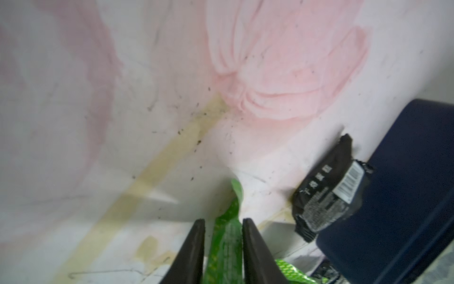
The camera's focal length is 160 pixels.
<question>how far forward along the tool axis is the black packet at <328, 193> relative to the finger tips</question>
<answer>Around 3 cm to go.</answer>
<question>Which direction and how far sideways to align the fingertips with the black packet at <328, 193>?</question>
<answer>Maybe 8 cm right.</answer>
